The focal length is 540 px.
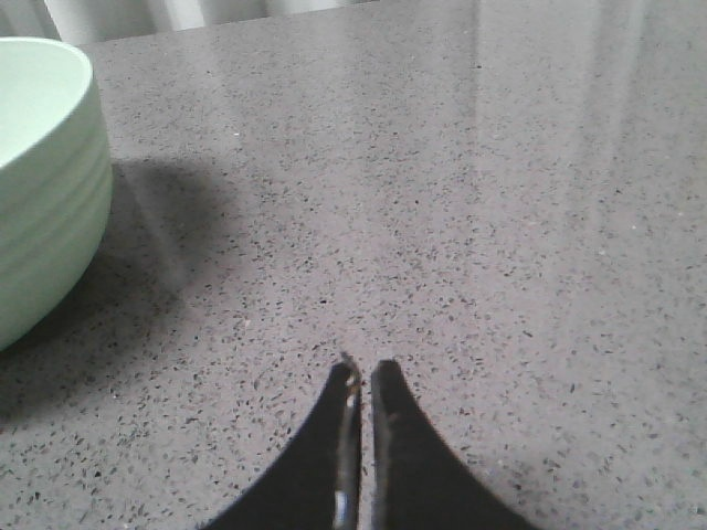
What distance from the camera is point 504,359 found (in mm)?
215

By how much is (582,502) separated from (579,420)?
0.030 meters

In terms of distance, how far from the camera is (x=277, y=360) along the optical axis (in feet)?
0.746

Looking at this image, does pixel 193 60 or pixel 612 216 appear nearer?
pixel 612 216

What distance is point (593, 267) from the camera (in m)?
0.248

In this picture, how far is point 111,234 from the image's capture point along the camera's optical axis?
0.309 m

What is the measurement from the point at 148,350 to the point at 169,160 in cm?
17.0

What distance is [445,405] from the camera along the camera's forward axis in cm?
20.3

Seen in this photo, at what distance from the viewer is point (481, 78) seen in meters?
0.408

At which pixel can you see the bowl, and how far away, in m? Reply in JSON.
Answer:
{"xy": [43, 177], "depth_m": 0.192}

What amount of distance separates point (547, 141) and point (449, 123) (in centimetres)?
6.6

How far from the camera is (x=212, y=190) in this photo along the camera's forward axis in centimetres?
33.3

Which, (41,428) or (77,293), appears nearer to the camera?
(41,428)

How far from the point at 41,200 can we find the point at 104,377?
8.0 centimetres

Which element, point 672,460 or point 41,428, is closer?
point 672,460

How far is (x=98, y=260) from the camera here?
29.2 cm

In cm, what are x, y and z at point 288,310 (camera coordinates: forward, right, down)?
(24.8, -3.2, 2.6)

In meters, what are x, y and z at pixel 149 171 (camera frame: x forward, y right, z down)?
(0.359, -0.137, -0.054)
